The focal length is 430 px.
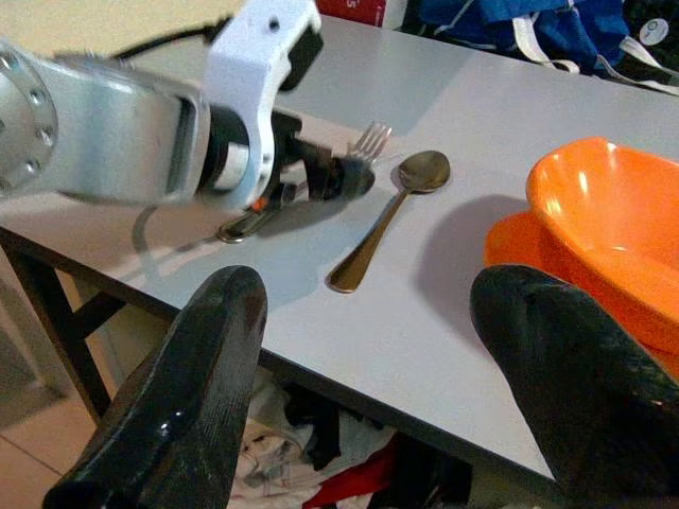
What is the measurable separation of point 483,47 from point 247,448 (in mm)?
767

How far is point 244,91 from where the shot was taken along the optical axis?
0.684 feet

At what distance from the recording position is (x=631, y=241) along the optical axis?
29.0 cm

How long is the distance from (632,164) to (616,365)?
0.295m

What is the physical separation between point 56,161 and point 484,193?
0.290 meters

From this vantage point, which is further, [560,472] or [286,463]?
[286,463]

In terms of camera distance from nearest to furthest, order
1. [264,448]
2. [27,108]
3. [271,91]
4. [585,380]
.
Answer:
[585,380], [27,108], [271,91], [264,448]

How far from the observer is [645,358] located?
0.062 m

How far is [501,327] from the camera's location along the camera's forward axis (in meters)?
0.090

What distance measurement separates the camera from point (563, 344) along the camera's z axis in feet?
0.228

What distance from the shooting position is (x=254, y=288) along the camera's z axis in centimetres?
9.2

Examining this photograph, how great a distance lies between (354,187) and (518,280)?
21.1 centimetres

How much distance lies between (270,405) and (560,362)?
2.039ft

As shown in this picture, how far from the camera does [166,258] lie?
253mm

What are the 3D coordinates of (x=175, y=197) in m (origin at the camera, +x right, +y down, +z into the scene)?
(-0.072, -0.024, 0.191)

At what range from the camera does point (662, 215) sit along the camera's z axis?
0.945ft

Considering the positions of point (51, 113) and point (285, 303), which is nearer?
point (51, 113)

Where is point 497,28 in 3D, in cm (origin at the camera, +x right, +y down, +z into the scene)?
(27.7, -38.9, 74.1)

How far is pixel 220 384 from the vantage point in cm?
6.7

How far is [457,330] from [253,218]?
0.149m

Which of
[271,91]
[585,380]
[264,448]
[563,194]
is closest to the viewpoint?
[585,380]

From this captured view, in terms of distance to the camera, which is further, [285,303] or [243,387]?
[285,303]

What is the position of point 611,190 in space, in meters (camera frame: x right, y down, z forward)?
(0.189, -0.043, 0.294)
